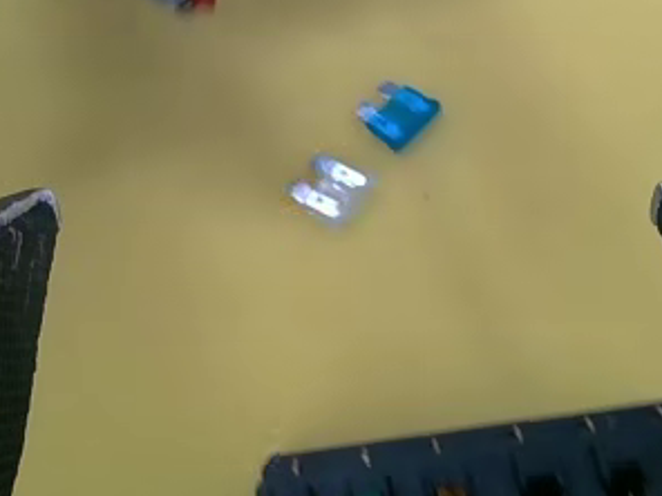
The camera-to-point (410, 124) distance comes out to twenty-three centimetres.
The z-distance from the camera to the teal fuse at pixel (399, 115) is twenty-four centimetres.
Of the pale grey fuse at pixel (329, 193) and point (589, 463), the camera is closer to point (589, 463).
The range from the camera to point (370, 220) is twenty-three centimetres.
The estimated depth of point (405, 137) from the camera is twenty-three centimetres.
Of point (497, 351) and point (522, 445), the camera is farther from point (497, 351).
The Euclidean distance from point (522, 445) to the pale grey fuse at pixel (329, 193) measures nine centimetres.
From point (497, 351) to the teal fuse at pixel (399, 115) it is seven centimetres.
